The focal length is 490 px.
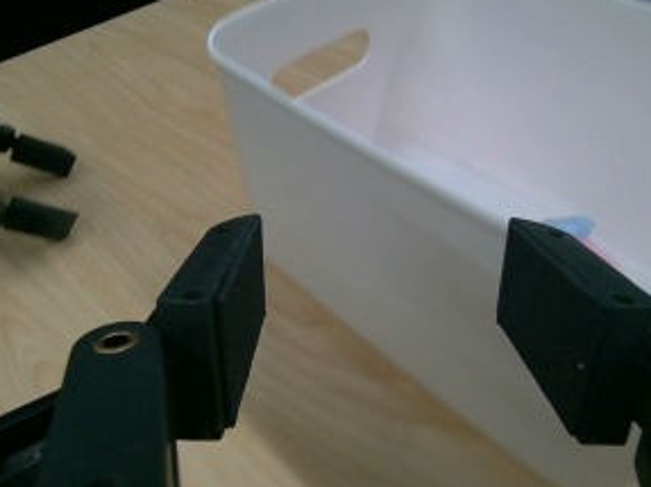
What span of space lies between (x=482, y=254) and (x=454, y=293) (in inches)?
1.16

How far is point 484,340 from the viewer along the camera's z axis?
0.627 ft

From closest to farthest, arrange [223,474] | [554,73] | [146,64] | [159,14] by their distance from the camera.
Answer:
[223,474] < [554,73] < [146,64] < [159,14]

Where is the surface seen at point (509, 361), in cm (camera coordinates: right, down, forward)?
(7.1, 4.6, 18.8)

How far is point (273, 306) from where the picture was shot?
30.2cm

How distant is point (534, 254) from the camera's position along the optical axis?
0.09m

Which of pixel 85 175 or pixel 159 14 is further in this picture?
pixel 159 14

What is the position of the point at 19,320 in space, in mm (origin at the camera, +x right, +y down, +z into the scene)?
(-186, 47, 304)

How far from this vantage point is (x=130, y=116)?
1.465 ft

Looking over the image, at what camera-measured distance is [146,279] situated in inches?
12.66

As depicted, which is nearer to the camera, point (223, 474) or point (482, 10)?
point (223, 474)

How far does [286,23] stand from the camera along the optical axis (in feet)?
0.86

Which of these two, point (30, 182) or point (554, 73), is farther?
point (30, 182)

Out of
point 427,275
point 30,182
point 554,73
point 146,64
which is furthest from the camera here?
point 146,64

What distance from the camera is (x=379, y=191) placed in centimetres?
18.0

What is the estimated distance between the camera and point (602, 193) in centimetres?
30.0

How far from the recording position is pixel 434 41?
32.8cm

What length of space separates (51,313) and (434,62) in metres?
0.30

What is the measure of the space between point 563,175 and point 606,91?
61 mm

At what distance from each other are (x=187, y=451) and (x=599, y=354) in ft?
0.73

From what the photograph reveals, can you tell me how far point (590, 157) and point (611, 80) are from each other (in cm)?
4.8

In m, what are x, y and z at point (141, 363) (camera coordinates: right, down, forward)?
(-0.024, 0.015, 0.064)

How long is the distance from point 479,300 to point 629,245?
0.18 metres
